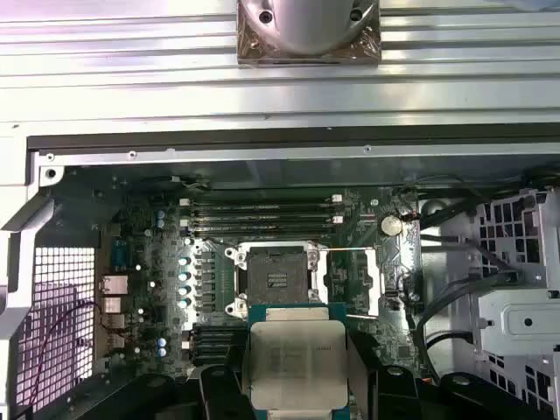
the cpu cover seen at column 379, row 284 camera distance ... 0.34 m
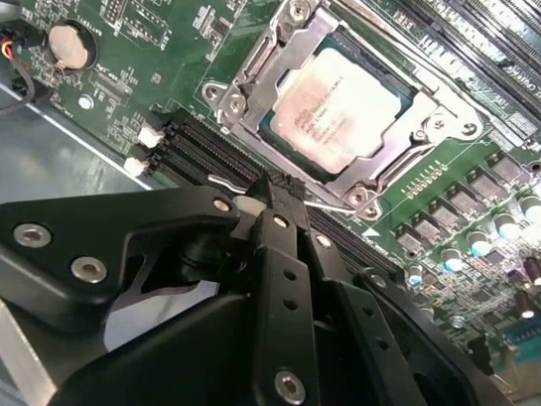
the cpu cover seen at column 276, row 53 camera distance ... 0.16 m
